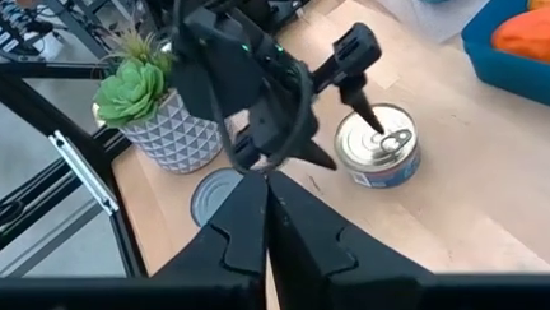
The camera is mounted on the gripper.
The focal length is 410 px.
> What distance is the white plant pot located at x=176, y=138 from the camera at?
approx. 53.8 cm
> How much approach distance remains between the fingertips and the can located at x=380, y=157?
approx. 28.6 cm
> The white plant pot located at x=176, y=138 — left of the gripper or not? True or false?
true
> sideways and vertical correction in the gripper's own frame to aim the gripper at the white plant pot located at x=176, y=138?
left: 8.1 cm; down: 15.9 cm
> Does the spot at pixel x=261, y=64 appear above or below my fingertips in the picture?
above
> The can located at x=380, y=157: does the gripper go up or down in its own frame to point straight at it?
down
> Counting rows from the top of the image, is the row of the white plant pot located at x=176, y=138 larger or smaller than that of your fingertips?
smaller
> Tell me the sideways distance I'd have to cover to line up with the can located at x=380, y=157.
right: 14.2 cm
